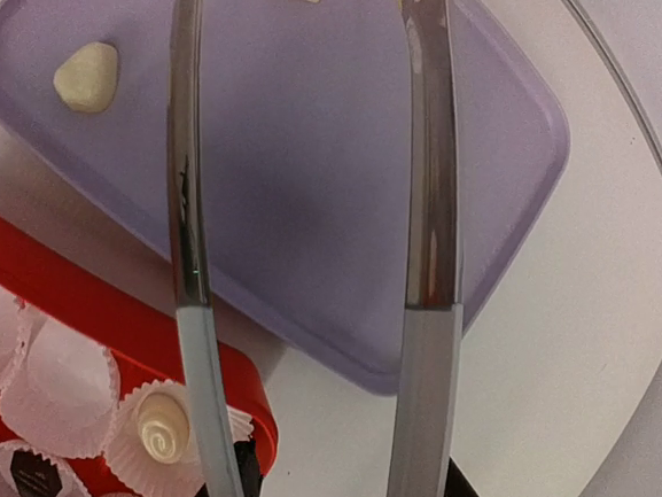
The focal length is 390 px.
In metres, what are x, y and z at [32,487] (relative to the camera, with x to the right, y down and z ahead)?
(-0.168, 0.132, 0.148)

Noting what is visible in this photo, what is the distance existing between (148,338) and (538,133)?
0.844ft

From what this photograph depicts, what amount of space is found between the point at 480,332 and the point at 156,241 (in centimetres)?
20.0

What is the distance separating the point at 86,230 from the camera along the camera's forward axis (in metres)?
0.163

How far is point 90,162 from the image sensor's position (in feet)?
0.516

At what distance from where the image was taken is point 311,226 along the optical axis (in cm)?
19.5

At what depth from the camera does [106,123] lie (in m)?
0.157

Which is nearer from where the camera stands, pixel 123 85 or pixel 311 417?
pixel 123 85

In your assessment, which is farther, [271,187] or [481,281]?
[481,281]

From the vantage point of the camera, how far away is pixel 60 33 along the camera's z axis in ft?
0.465

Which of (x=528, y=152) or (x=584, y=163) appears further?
(x=584, y=163)

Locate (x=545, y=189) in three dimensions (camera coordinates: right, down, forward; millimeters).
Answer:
(143, -40, 235)

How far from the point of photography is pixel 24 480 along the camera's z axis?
0.478 feet

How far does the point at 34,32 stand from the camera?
13.7 centimetres

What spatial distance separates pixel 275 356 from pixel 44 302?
11.9cm

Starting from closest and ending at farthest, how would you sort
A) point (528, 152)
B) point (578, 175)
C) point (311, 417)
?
point (311, 417)
point (528, 152)
point (578, 175)

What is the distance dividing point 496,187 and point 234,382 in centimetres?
18.5

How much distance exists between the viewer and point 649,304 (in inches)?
12.53

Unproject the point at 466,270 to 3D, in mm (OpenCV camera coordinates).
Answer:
(81, 13, 227)

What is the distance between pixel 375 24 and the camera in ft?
0.623

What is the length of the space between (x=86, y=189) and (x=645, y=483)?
0.578 m

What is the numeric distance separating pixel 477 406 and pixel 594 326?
0.137m

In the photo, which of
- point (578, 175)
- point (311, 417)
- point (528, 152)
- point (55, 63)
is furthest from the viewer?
point (578, 175)
